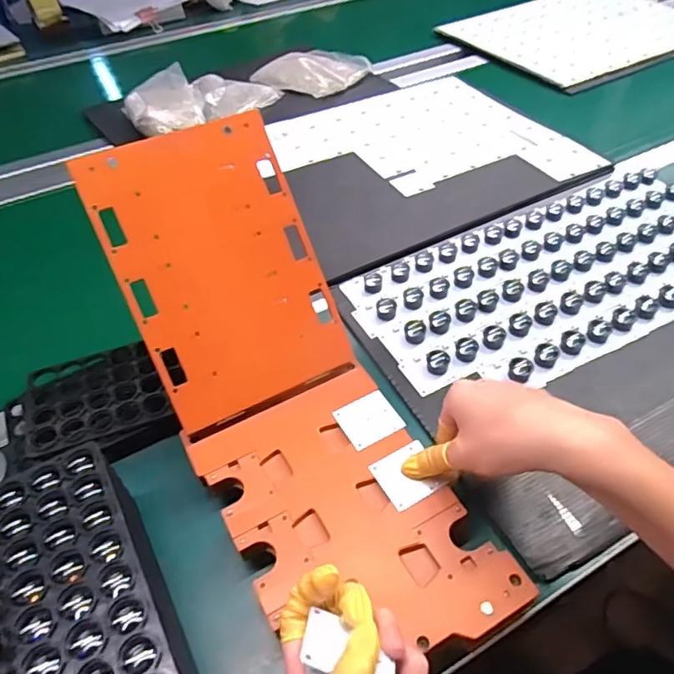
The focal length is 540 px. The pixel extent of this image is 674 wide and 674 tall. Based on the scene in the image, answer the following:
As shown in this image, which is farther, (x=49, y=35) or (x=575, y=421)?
(x=49, y=35)

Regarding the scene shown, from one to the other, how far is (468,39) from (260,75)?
0.420 m

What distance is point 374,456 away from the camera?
1.422ft

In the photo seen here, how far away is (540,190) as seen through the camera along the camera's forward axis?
72.1 cm

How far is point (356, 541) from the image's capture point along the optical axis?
1.272ft

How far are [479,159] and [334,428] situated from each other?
1.633 feet

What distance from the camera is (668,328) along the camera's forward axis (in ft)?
1.804

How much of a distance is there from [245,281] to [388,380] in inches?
6.55

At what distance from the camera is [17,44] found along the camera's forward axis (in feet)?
3.819

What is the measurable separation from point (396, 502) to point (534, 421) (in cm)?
12.3

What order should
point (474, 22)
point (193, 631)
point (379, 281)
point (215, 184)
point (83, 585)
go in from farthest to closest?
point (474, 22) > point (379, 281) > point (215, 184) > point (193, 631) > point (83, 585)

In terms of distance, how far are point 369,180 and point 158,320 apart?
41.2 centimetres

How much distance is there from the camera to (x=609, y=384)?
0.498m

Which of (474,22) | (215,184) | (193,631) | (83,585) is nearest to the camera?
(83,585)

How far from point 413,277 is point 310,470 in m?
0.274

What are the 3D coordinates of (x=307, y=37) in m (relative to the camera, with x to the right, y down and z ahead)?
(-0.085, -0.862, 1.553)

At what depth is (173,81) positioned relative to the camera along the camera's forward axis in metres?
0.906

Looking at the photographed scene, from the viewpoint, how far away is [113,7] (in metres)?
1.275

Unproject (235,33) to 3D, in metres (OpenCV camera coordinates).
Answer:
(-0.261, -0.780, 1.386)

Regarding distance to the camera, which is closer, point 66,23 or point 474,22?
point 474,22

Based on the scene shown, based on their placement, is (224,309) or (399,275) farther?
(399,275)

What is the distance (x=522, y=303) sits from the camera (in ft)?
1.908

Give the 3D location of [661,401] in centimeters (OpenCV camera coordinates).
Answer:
(28.8, 5.7, 47.7)
